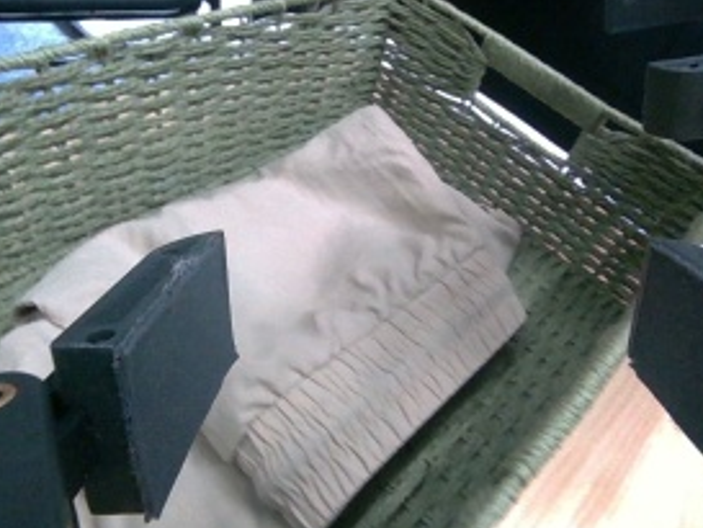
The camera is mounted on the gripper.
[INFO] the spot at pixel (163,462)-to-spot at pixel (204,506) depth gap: 17 cm
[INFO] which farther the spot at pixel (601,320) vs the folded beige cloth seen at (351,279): the spot at pixel (601,320)
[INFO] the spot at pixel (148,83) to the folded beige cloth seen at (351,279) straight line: 15 cm
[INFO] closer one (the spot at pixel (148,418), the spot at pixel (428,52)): the spot at pixel (148,418)
